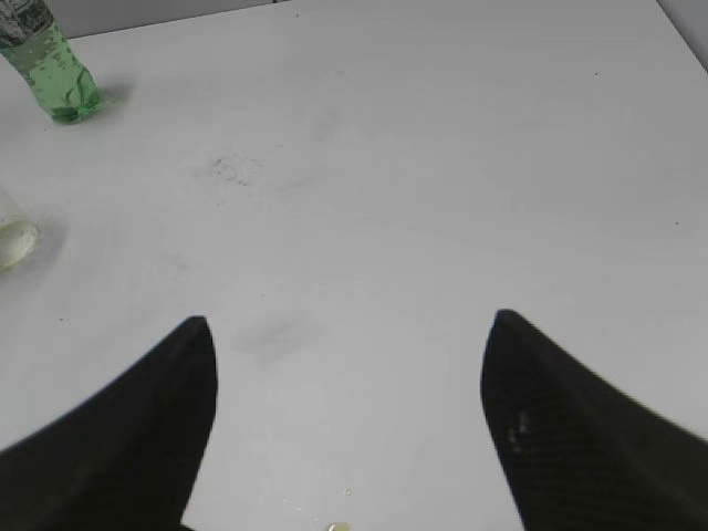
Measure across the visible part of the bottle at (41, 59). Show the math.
True size: about 5.4 cm
Endpoints: (20, 73), (68, 43)
Size in the image = sqrt((68 - 20)^2 + (73 - 43)^2) = 57 px
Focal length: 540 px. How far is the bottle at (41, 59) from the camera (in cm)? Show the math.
Distance from the camera = focal length * true size / size in the image = 540 * 5.4 / 57 = 51.2 cm
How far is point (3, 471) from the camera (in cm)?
6.4
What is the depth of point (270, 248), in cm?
42.5
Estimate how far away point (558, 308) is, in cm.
35.7
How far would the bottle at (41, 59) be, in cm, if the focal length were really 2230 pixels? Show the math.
Distance from the camera = focal length * true size / size in the image = 2230 * 5.4 / 57 = 211.3 cm
